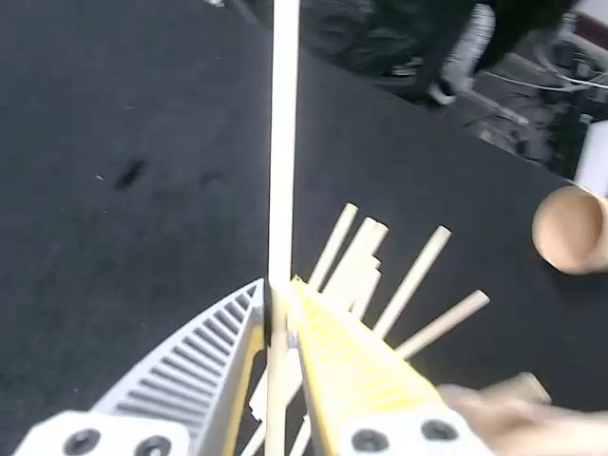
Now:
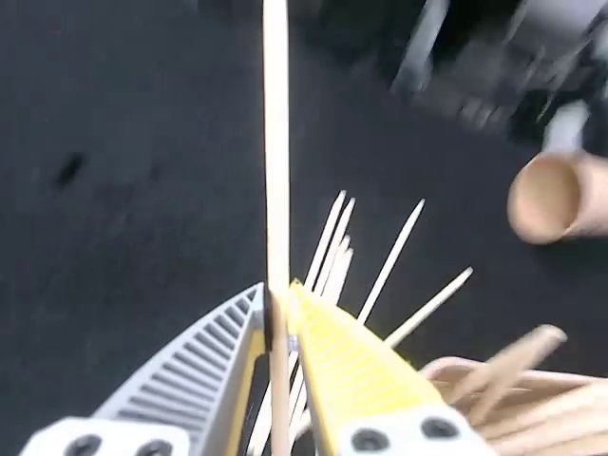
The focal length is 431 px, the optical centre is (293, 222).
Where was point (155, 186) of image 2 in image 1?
[204, 192]
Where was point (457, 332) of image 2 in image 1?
[469, 352]
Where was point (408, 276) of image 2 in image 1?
[429, 296]
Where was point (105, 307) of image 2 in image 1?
[156, 301]
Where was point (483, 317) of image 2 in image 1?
[495, 341]
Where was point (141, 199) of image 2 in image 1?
[190, 204]
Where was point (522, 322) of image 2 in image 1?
[533, 349]
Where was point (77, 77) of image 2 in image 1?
[139, 80]
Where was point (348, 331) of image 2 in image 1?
on the gripper
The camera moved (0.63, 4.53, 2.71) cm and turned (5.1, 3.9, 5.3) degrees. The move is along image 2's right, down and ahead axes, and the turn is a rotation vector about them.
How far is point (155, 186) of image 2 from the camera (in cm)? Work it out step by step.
In image 1: (204, 192)
Lens distortion: small
Without the rotation = (204, 192) rotated by (-5.1, -3.9, -5.3) degrees = (172, 240)
Shift in y = 240 − 186 = 54 px
Pixels from centre = 240 − 222 = 18 px
Depth = (focal length × move down − pixels from centre × move ahead) / shift = (431 × 4.53 − 18 × 2.71) / 54 = (1952.43 − 48.78) / 54 = 1903.65 / 54 = 35.3 cm
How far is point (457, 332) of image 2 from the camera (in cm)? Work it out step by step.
In image 1: (469, 352)
Lens distortion: small
Without the rotation = (469, 352) rotated by (-5.1, -3.9, -5.3) degrees = (453, 375)
Shift in y = 375 − 332 = 43 px
Pixels from centre = 375 − 222 = 153 px
Depth = (focal length × move down − pixels from centre × move ahead) / shift = (431 × 4.53 − 153 × 2.71) / 43 = (1952.43 − 414.63) / 43 = 1537.8 / 43 = 35.8 cm
